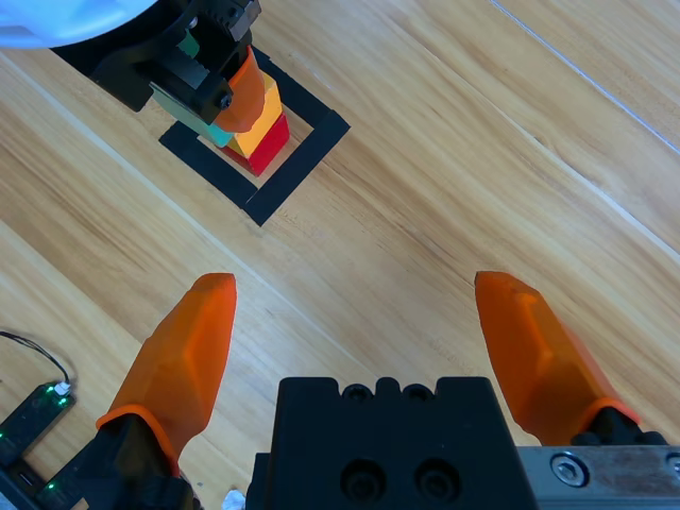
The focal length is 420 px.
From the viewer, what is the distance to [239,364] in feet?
0.978

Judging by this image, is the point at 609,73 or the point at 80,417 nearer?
the point at 80,417

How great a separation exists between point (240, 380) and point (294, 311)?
0.204ft

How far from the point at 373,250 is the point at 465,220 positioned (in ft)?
0.242

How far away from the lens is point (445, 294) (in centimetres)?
30.8

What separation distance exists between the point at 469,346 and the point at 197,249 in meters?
0.212

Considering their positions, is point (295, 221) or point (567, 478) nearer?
point (567, 478)

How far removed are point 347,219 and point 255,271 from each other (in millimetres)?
78

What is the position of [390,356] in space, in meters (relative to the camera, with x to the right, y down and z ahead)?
(0.037, 0.067, 0.302)

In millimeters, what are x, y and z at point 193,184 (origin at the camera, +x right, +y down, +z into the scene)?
(-108, -59, 309)

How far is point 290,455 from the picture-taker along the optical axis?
0.229 ft

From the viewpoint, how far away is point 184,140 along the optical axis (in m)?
0.312

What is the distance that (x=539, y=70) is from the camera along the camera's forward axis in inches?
12.81

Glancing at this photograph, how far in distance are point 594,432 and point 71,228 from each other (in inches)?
13.22

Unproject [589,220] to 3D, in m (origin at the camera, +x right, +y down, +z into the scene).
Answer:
(0.191, -0.033, 0.316)

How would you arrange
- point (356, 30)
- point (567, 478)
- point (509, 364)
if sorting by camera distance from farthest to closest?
point (356, 30)
point (509, 364)
point (567, 478)

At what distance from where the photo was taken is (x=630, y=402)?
0.305 meters

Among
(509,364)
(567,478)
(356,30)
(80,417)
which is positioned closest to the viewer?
(567,478)

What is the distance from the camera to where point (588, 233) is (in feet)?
1.034

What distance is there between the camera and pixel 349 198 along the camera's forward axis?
312 mm

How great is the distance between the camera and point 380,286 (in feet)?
1.006

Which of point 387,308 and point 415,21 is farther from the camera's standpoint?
point 415,21

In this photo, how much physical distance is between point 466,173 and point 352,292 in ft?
0.413
